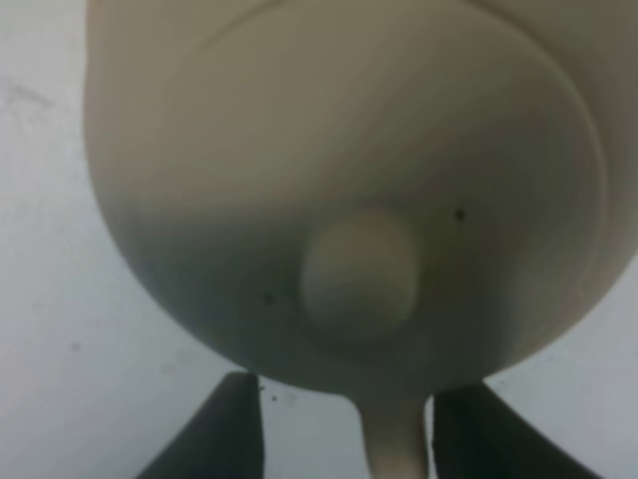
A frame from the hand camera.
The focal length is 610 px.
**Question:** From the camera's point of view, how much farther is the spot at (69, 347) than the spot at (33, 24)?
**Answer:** Around 5 cm deeper.

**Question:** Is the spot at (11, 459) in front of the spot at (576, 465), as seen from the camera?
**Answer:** no

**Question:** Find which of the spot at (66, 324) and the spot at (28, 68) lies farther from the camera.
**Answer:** The spot at (66, 324).

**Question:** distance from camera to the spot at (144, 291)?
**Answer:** Its depth is about 17 cm.

